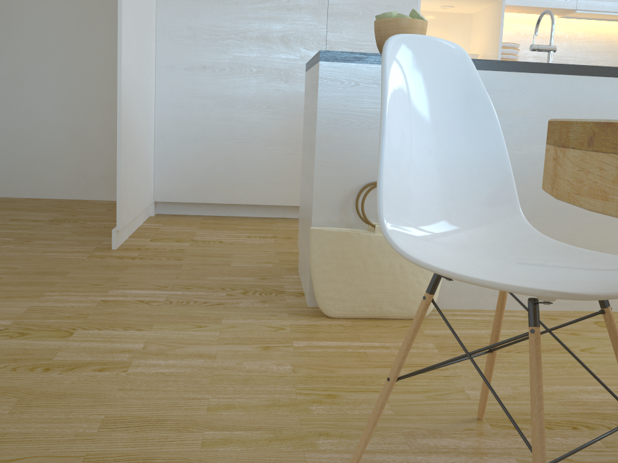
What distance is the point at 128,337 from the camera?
1.87 m

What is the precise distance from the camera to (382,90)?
3.73 feet

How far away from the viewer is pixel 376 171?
2163 millimetres

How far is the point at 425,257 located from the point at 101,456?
0.78m

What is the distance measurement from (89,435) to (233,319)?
0.79 metres

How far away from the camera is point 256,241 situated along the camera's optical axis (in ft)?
10.9

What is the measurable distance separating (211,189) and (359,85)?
79.5 inches

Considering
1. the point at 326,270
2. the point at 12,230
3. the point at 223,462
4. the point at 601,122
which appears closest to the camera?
the point at 601,122

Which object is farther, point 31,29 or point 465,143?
point 31,29

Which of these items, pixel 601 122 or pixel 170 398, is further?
pixel 170 398

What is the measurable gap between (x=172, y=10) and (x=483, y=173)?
2965 mm

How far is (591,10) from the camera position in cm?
410

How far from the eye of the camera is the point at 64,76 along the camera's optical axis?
4255mm

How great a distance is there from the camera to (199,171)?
3884 millimetres

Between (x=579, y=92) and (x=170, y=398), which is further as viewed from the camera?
(x=579, y=92)

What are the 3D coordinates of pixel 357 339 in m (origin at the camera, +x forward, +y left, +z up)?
(1.95, -0.16, -0.35)

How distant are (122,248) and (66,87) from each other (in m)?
1.91

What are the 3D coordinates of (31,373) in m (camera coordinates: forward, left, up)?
(1.60, 0.74, -0.38)

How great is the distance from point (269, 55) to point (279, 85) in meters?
0.20

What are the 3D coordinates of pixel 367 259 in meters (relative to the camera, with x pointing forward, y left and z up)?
(2.07, -0.20, -0.10)

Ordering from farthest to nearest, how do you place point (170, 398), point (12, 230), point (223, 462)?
point (12, 230), point (170, 398), point (223, 462)

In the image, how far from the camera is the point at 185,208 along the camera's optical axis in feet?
13.2

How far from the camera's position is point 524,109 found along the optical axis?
217cm
